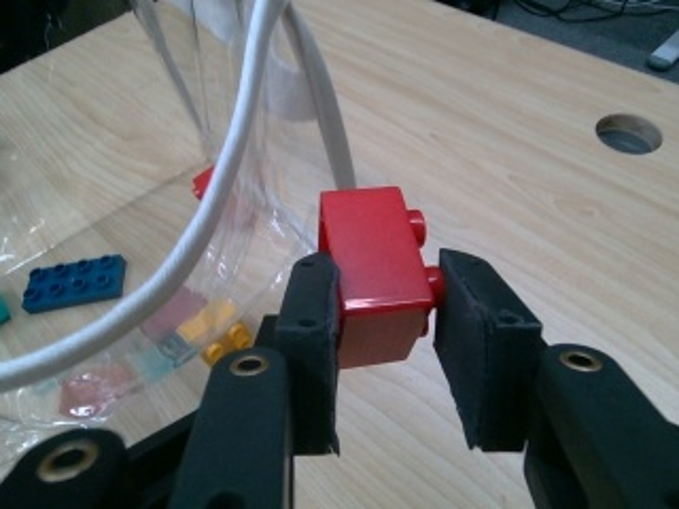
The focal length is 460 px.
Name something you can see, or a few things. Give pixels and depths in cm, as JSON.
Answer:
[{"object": "red block", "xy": [374, 274], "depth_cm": 9.8}]

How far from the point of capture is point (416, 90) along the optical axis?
42.1 cm

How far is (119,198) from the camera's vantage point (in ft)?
1.233

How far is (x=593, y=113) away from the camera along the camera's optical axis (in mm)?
381

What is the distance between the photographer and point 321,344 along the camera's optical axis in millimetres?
71

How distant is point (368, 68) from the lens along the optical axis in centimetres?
44.7

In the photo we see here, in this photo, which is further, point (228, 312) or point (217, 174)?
point (228, 312)

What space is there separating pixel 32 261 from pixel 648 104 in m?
0.505

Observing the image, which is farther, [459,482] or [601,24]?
[601,24]

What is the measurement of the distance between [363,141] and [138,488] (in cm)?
35.3

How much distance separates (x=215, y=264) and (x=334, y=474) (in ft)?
0.525

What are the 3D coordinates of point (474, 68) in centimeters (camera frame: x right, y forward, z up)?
(12.7, 43.1, 17.5)

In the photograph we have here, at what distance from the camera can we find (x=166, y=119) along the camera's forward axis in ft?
1.409

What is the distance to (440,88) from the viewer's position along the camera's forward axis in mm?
419

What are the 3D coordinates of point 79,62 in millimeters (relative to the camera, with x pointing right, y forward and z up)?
(-284, 506, 210)

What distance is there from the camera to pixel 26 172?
1.333 feet

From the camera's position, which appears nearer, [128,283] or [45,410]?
[45,410]

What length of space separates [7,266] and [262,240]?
0.191m
